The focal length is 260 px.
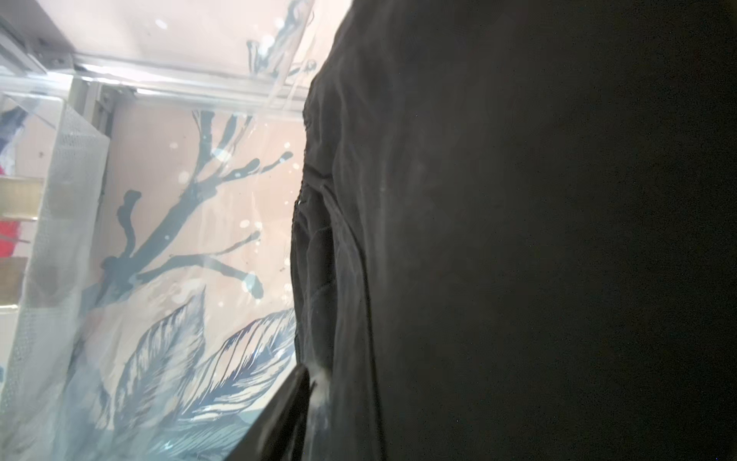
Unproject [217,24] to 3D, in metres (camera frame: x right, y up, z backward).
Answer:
(-0.213, 0.264, -0.360)

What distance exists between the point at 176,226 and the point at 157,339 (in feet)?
0.499

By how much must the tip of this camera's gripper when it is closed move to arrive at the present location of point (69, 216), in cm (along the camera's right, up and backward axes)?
(-34.1, 6.2, -19.6)

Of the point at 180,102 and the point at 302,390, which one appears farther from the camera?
the point at 180,102

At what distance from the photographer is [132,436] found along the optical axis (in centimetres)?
33.2

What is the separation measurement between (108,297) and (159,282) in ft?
0.197

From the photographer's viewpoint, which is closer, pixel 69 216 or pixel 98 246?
pixel 69 216

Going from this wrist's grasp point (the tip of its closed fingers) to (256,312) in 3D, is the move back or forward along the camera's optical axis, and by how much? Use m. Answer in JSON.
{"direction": "forward", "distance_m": 0.306}

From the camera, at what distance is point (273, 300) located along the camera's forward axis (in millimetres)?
411

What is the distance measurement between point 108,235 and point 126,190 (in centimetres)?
6.5

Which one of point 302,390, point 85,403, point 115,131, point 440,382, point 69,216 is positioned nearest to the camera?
point 440,382

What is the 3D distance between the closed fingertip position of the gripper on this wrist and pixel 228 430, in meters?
0.393

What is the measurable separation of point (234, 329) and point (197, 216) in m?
0.175

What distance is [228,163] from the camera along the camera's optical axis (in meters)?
0.436

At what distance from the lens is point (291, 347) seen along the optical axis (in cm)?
40.3

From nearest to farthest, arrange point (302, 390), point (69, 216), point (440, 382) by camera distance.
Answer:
point (440, 382), point (302, 390), point (69, 216)

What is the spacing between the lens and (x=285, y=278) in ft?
1.391

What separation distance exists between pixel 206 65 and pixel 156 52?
0.066 m

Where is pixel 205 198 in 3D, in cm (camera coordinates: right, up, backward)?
(-26.5, 4.4, -41.4)

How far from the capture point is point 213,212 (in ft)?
1.358

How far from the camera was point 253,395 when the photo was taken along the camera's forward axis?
14.82 inches

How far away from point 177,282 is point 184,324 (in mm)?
59

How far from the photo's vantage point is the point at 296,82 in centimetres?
45.8

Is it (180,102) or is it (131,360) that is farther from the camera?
(180,102)

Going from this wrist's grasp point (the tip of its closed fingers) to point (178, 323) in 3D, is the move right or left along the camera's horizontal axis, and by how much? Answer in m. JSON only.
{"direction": "left", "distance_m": 0.277}

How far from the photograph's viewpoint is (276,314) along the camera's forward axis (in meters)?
0.408

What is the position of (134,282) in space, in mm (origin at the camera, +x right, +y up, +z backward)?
(-335, -73, -366)
